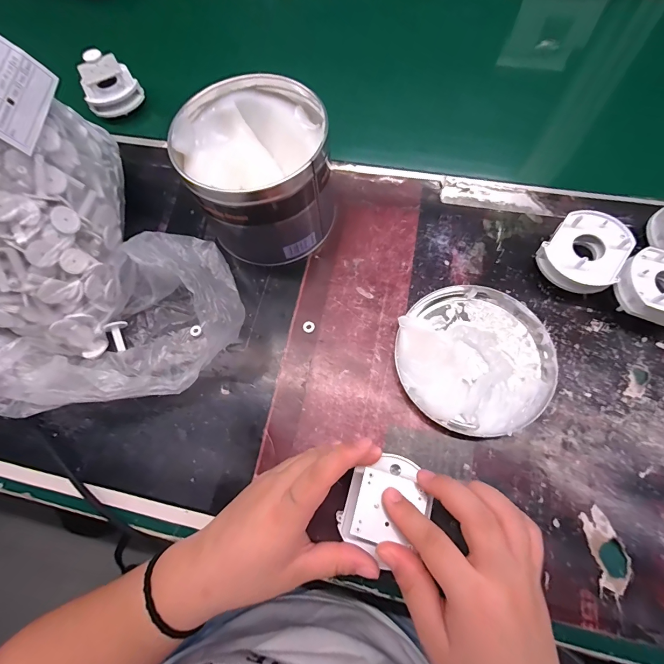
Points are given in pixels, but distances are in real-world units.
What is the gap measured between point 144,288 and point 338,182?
0.23 meters

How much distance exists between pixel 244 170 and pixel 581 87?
2.590 ft

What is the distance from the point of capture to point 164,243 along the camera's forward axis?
0.898 feet

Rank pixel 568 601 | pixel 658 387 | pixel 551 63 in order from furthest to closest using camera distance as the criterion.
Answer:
pixel 551 63 > pixel 658 387 > pixel 568 601

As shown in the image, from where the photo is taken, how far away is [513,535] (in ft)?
0.66

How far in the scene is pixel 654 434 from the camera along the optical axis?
271mm

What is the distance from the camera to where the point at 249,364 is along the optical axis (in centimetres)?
31.3

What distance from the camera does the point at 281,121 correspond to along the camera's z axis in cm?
31.6

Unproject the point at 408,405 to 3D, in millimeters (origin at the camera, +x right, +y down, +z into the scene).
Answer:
(65, 62, 293)

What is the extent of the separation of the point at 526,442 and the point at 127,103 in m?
0.57

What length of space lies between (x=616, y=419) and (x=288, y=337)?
0.28m

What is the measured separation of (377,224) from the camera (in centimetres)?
35.8

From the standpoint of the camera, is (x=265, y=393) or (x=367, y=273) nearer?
(x=265, y=393)

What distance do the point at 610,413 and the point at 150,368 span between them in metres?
0.38

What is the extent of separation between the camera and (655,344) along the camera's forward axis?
11.77 inches

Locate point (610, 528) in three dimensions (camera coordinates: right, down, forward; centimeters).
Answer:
(20.1, 14.2, 25.2)

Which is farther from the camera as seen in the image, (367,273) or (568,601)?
(367,273)

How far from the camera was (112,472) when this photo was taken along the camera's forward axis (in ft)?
0.93

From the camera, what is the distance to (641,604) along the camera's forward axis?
0.24m

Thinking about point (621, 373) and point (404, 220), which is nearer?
point (621, 373)

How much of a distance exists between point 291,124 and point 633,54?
700 mm

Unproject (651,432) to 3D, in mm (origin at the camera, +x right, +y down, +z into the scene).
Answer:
(248, 78, 271)

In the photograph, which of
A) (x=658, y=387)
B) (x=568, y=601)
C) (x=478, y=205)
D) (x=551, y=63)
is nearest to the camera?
(x=568, y=601)
